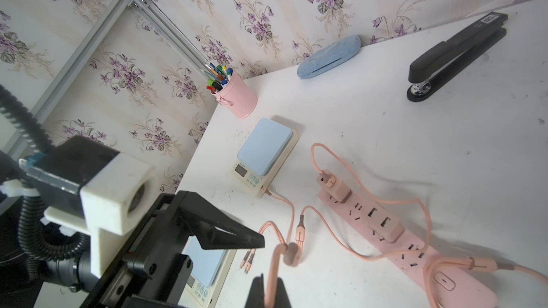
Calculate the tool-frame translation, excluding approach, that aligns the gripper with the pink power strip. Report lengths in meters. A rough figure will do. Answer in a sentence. Aligning the claw with the pink power strip in the end effector's frame takes 0.21 metres to the right and 0.12 metres down.
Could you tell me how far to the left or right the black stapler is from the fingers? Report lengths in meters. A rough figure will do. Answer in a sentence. The horizontal offset in the image from the tool tip to the black stapler is 0.29 metres to the right.
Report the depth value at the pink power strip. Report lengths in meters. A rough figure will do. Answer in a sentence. The pink power strip is at a depth of 0.22 metres.
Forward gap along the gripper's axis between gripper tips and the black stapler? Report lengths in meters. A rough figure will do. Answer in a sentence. The forward distance from the fingertips along the approach axis to the black stapler is 0.30 metres.
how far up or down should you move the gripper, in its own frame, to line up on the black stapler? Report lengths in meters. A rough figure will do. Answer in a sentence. According to the wrist camera, the black stapler sits relative to the claw's center line at 0.10 metres up.
